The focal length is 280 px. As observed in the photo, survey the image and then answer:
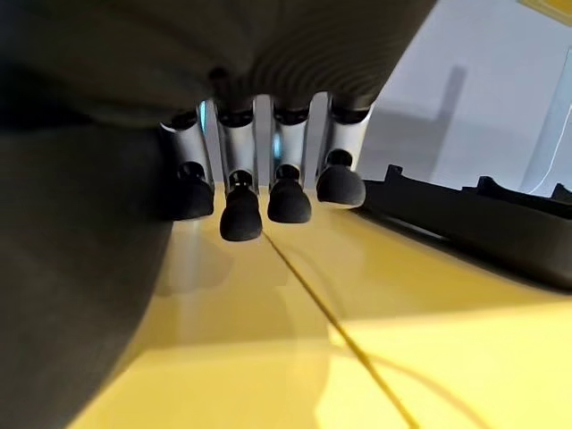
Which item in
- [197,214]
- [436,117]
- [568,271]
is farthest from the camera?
[436,117]

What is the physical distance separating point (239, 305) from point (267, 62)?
0.323 ft

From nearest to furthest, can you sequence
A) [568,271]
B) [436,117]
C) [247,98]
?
[247,98], [568,271], [436,117]

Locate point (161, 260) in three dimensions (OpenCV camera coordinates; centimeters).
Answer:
(-4.1, 1.2, 10.3)

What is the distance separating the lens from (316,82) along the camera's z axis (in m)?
0.07

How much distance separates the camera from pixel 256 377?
0.320 ft

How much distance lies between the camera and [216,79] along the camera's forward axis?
2.45 inches

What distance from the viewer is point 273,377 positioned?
9.6cm

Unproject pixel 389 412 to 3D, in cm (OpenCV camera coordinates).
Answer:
(3.8, 6.0, 9.2)

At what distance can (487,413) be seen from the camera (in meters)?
0.10

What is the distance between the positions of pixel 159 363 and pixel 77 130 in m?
0.07

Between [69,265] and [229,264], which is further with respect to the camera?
[229,264]

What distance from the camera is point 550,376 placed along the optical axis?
10.1 cm

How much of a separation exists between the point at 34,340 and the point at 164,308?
1.86 inches

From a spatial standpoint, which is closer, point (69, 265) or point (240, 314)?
point (69, 265)

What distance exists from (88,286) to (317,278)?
3.96 inches

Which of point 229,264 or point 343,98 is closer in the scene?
point 343,98

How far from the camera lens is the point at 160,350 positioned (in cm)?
8.8

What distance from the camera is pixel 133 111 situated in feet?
0.21

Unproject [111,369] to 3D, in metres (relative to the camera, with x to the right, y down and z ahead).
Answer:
(-0.045, 0.040, 0.079)

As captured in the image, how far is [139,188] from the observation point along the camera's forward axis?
8.3 cm

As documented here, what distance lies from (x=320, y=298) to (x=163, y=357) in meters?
0.07

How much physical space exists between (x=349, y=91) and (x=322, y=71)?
0.046 feet
